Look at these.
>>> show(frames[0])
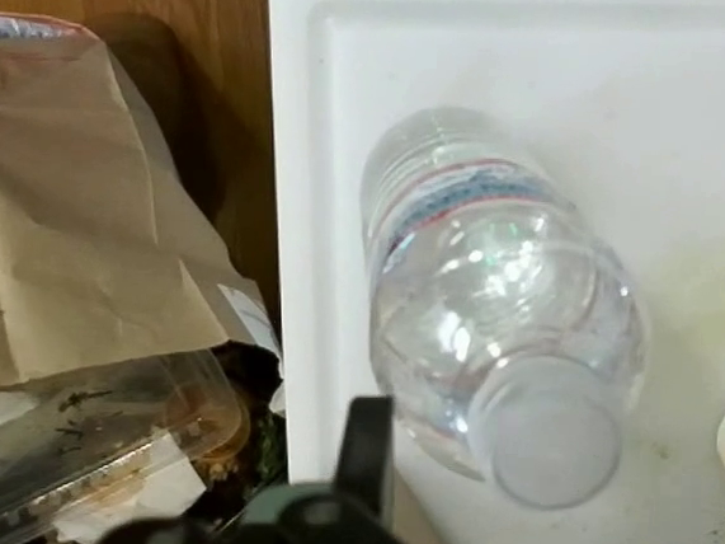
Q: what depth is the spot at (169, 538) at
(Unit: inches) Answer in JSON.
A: {"value_in": 4.4}
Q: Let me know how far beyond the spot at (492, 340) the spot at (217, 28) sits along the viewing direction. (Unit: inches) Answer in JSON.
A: {"value_in": 44.3}
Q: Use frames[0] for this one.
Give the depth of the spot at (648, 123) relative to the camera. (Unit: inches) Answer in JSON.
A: {"value_in": 13.6}
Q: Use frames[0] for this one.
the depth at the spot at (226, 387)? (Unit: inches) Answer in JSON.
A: {"value_in": 24.8}
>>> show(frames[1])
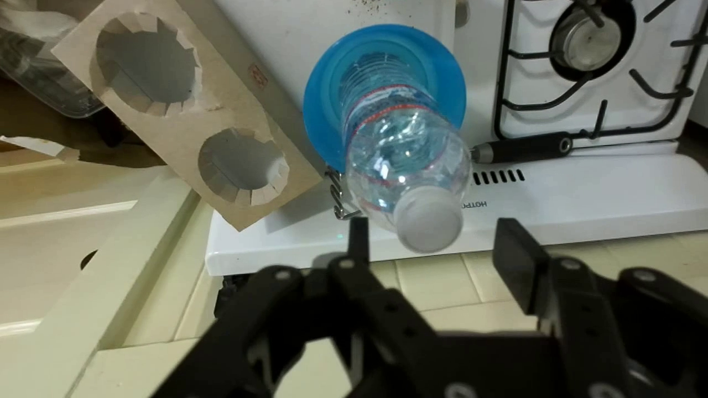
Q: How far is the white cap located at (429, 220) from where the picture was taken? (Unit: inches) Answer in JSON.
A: {"value_in": 6.7}
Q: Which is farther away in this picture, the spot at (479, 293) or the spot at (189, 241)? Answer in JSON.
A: {"value": "spot at (189, 241)"}
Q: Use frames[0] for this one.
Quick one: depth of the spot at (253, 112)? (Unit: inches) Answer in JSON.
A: {"value_in": 52.7}
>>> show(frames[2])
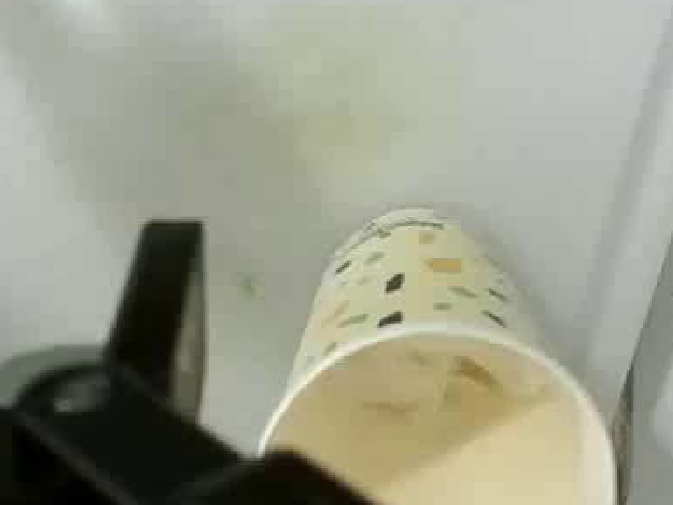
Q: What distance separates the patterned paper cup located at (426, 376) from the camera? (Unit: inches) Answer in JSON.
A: {"value_in": 16.2}
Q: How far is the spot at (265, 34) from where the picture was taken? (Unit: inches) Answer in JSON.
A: {"value_in": 15.2}
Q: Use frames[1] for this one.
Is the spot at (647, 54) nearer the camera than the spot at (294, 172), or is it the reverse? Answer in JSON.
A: {"value": "spot at (294, 172)"}
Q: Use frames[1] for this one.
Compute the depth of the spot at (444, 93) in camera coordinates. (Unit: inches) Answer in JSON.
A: {"value_in": 12.1}
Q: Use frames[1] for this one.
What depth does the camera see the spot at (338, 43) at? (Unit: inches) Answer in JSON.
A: {"value_in": 11.0}
